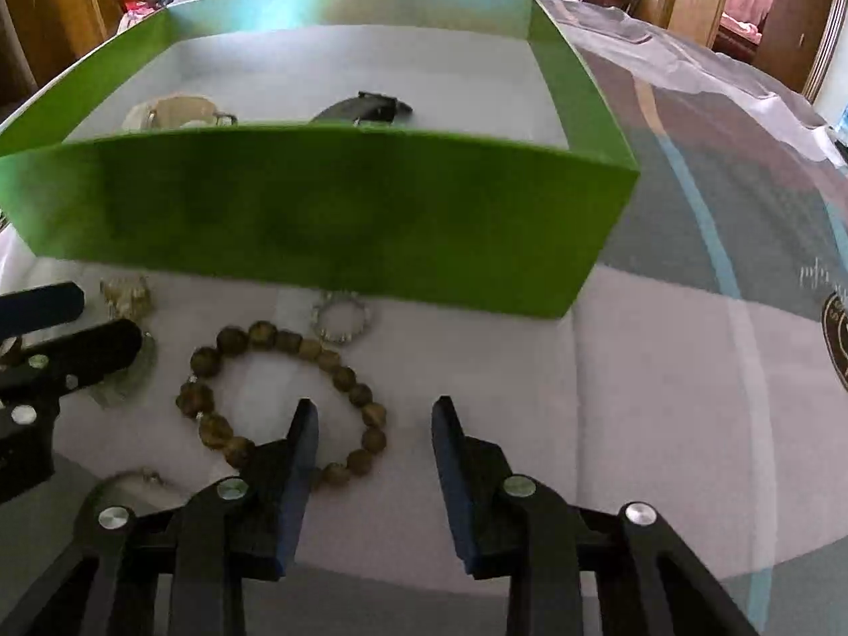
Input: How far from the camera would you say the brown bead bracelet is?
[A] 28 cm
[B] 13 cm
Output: B
